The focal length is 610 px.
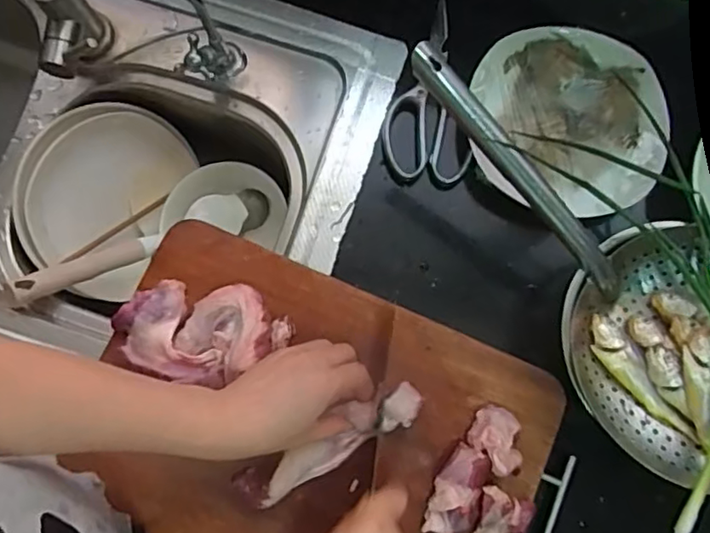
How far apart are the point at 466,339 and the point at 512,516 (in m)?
0.151

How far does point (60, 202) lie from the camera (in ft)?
2.145

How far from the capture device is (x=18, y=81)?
83.3cm

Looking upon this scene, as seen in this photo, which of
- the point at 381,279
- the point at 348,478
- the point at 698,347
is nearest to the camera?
the point at 698,347

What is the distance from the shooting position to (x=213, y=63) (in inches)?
24.03

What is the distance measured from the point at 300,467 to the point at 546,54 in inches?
17.92

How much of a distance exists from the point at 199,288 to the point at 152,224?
0.198 m

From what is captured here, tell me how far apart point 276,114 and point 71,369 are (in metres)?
0.359

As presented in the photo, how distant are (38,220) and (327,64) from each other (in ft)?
1.141

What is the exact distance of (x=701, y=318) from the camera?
0.497m

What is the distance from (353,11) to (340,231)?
265 mm

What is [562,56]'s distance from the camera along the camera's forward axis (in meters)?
0.600

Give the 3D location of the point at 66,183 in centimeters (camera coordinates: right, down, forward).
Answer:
(-31.2, -9.0, 65.5)

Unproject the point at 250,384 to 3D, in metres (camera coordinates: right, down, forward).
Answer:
(-0.079, 0.090, 0.460)

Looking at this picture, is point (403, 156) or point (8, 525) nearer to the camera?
point (8, 525)

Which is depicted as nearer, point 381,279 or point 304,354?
point 304,354

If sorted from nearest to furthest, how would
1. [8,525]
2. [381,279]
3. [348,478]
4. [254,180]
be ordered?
[8,525] → [348,478] → [381,279] → [254,180]

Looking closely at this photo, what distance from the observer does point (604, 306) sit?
0.528 m

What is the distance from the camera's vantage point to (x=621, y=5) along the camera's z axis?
577 mm

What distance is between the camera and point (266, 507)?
50.7 cm

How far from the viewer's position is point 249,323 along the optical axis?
51.9cm

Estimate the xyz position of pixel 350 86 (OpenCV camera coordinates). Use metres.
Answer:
(-0.005, -0.188, 0.631)

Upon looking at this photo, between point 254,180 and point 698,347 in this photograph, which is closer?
point 698,347
